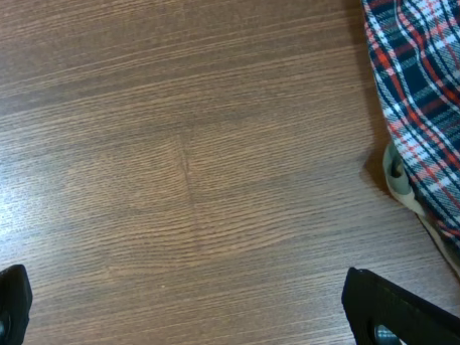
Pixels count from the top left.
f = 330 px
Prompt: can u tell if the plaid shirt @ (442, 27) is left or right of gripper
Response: right

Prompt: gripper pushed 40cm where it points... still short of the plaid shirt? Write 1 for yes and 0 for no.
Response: 0

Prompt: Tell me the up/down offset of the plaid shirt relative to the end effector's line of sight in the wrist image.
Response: up 6.3cm

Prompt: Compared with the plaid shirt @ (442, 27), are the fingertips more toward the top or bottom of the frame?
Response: bottom

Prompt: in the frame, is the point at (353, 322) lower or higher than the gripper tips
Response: lower

